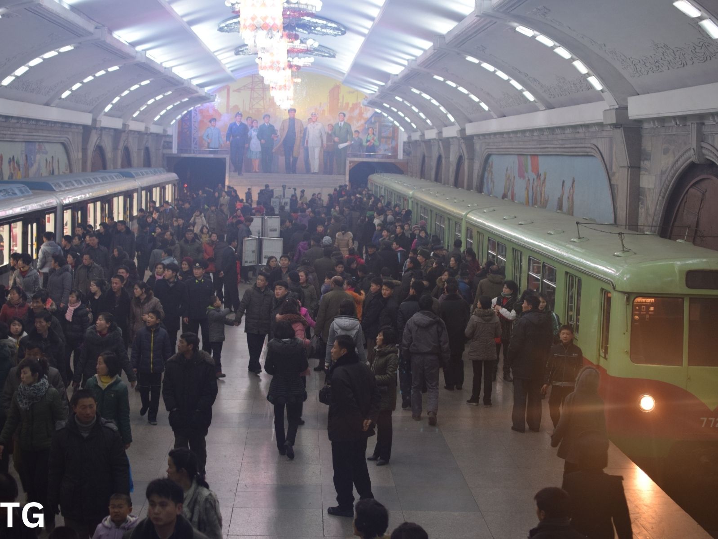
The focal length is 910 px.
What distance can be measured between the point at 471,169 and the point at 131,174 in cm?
1200

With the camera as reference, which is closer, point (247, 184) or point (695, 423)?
point (695, 423)

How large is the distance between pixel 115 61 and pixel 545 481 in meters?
20.1

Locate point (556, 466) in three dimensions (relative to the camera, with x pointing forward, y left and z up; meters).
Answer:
(8.70, -1.88, -1.87)

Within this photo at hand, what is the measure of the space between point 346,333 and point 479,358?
2353 mm

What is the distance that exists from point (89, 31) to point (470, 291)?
11.1 meters

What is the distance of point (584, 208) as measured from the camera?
19378mm

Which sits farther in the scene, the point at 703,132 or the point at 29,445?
the point at 703,132

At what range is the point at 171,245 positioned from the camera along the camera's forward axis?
54.6 ft

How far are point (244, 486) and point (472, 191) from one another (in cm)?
2435

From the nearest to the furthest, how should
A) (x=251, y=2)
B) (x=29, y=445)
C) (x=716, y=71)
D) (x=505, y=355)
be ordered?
(x=29, y=445), (x=505, y=355), (x=716, y=71), (x=251, y=2)

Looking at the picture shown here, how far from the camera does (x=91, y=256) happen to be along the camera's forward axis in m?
14.1

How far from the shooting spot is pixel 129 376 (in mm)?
8573

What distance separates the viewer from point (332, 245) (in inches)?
691

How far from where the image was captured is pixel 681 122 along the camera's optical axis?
1364 centimetres

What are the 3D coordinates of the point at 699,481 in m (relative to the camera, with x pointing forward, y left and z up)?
(8.50, -3.17, -1.97)

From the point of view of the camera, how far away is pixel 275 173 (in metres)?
55.0

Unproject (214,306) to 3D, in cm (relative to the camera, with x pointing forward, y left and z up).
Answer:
(1117, 178, -46)

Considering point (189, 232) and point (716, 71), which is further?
point (189, 232)

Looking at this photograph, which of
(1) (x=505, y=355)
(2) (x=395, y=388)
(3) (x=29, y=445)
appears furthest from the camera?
(1) (x=505, y=355)

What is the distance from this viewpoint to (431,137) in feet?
134

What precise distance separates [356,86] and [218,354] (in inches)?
1419

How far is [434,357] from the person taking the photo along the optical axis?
9.67 meters
